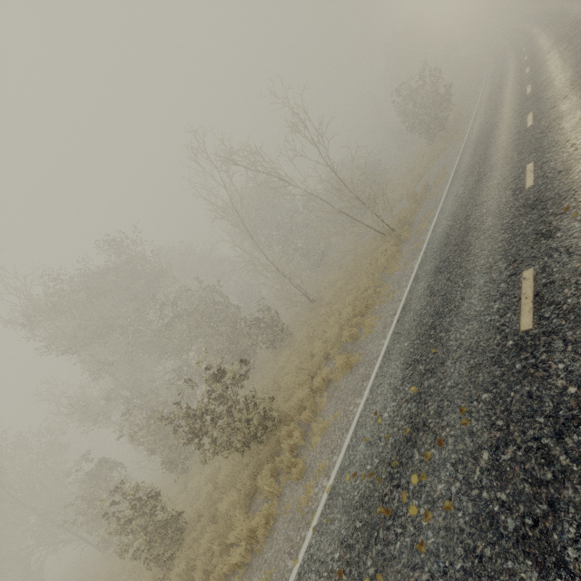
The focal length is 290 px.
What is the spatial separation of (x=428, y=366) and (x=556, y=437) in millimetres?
2568

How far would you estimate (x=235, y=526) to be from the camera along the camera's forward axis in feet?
24.4

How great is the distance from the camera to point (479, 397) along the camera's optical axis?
4273 millimetres

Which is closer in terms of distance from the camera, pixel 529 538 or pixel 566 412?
pixel 529 538

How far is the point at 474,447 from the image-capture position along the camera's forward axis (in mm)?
3818

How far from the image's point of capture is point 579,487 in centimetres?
273

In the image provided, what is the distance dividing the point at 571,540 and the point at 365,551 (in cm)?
255

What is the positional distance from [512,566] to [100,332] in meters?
18.2

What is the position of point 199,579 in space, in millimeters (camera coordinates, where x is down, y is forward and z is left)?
(7430, 7465, 2344)

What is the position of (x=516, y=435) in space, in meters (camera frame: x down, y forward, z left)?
(1.74, 3.49, -2.72)

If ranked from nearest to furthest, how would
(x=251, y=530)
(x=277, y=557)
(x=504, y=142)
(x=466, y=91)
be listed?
(x=277, y=557)
(x=251, y=530)
(x=504, y=142)
(x=466, y=91)

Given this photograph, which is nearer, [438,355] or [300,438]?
[438,355]

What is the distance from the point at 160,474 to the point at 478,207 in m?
24.9

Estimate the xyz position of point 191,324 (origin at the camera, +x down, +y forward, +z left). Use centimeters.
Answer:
(220, 1878, 643)

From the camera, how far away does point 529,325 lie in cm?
443

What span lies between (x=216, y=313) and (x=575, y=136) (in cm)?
1808

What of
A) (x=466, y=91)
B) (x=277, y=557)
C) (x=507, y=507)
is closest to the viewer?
(x=507, y=507)

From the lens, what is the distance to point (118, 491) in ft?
32.0

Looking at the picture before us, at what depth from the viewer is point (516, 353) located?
4.29 meters

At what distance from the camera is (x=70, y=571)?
24.2m

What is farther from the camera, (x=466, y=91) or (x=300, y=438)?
(x=466, y=91)

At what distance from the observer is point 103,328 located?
16.1 m
